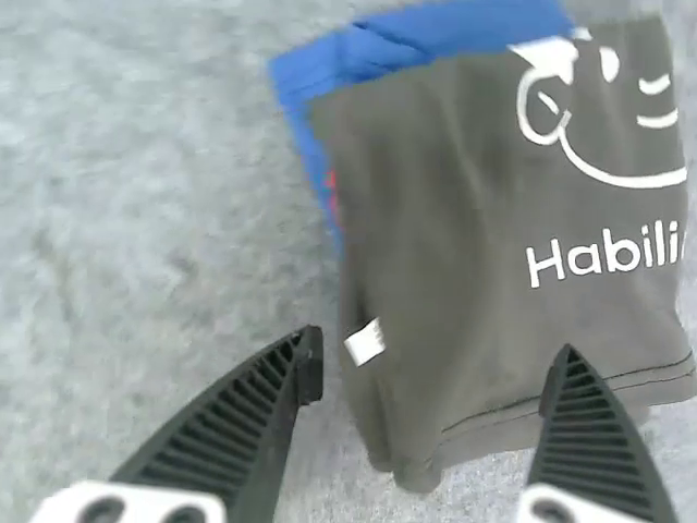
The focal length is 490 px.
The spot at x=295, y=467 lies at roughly 270 mm from the camera.
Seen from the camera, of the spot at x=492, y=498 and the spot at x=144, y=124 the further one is the spot at x=492, y=498.
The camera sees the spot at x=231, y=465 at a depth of 84 mm.
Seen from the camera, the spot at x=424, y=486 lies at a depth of 213 mm.
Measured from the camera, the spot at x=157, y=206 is 244 mm away.
